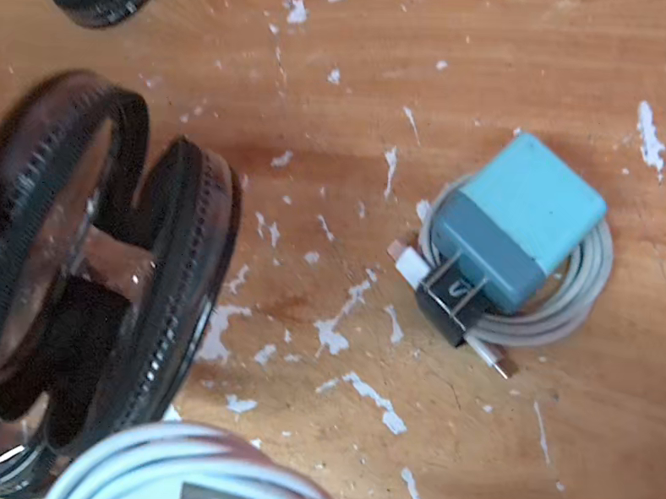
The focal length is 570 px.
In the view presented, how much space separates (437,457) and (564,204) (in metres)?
0.096

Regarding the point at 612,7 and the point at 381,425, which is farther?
the point at 612,7

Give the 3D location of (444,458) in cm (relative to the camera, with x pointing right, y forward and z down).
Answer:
(4.2, 20.4, 7.3)

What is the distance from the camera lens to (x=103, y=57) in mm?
335

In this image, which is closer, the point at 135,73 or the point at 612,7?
the point at 612,7

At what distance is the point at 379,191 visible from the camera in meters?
0.252

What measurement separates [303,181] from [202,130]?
65mm

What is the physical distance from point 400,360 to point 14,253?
0.137 metres

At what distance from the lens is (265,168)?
0.901 feet

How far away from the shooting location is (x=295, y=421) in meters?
0.226

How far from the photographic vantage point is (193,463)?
3.75 inches

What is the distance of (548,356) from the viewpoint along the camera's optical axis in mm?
206

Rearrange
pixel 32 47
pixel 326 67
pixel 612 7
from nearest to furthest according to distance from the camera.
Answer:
1. pixel 612 7
2. pixel 326 67
3. pixel 32 47

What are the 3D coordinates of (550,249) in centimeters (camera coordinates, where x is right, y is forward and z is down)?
(7.2, 18.8, 0.1)

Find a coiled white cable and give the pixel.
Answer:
(171,458)

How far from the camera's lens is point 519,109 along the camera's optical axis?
0.807ft

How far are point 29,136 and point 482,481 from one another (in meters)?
0.175

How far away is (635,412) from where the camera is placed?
0.191 meters
